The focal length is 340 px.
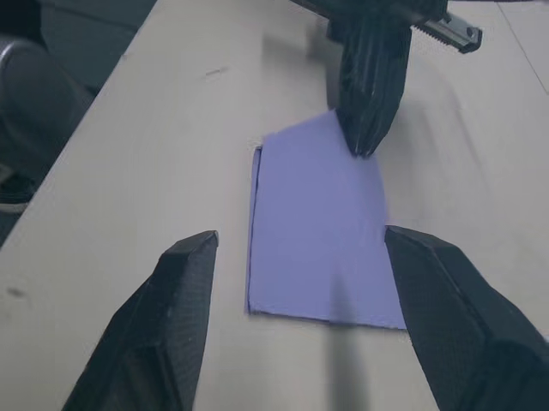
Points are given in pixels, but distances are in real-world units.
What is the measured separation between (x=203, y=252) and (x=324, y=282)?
0.218 ft

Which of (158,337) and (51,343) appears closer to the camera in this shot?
(158,337)

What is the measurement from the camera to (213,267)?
4.00 inches

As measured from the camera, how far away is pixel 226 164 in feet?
0.513

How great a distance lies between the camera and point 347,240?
0.155 m

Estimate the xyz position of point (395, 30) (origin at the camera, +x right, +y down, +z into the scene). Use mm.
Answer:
(64, -91, 176)

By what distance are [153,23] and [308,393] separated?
197 mm

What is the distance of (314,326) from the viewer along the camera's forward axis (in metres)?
0.130

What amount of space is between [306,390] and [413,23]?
0.179 m

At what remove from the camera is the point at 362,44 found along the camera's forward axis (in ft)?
0.571

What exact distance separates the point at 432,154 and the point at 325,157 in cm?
9.2

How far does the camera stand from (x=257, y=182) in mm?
156

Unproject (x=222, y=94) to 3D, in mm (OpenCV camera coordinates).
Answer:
(-28, -57, 178)

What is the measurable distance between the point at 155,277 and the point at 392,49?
16.6 cm

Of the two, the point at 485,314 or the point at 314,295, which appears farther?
the point at 314,295

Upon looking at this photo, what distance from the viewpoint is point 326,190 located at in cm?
16.6

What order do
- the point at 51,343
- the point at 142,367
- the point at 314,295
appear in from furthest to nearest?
1. the point at 314,295
2. the point at 51,343
3. the point at 142,367

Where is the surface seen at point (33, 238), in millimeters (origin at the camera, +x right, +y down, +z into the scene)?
(-83, 12, 114)

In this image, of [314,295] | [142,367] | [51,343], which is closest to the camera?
[142,367]

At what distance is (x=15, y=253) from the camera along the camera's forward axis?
11.0 cm

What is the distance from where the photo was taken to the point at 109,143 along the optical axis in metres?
0.140

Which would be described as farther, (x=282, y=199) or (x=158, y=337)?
(x=282, y=199)
